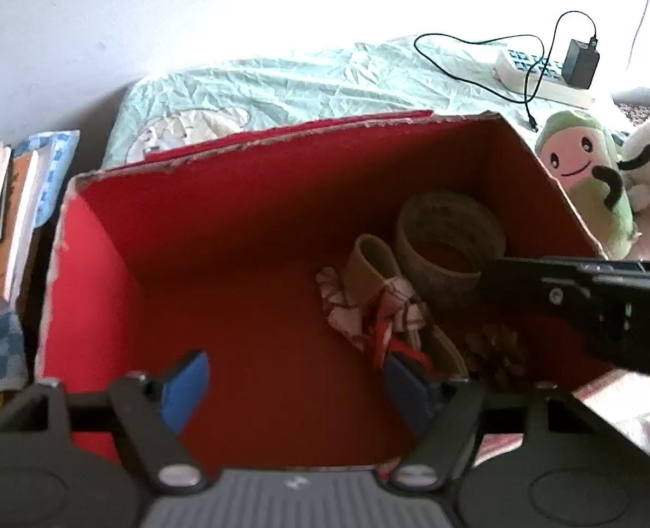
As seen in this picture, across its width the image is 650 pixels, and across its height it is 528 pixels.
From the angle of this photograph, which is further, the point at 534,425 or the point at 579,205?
the point at 579,205

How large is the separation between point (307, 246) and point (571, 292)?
0.241m

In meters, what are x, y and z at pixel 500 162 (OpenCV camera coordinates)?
(0.127, -0.073, 0.265)

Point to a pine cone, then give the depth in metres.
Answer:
(498, 352), 0.251 metres

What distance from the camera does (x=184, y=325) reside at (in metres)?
0.302

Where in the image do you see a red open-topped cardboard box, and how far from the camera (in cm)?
(201,245), 29.4 cm

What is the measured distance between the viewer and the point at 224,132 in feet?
1.457

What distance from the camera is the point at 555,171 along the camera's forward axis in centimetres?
28.6

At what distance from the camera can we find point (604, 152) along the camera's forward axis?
0.258 metres

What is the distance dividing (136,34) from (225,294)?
44.3 centimetres

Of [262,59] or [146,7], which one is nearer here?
[146,7]

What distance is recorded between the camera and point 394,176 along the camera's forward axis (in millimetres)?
282

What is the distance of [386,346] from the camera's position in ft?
0.801

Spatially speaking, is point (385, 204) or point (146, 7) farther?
point (146, 7)

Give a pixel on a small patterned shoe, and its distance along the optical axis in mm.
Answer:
(373, 290), 278 mm

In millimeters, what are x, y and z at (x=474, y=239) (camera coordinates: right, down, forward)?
(123, -20, 314)

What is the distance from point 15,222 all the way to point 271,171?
1.136 ft

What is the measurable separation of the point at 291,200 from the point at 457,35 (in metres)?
0.540

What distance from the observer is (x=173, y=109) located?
1.568ft

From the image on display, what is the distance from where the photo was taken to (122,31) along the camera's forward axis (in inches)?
18.30
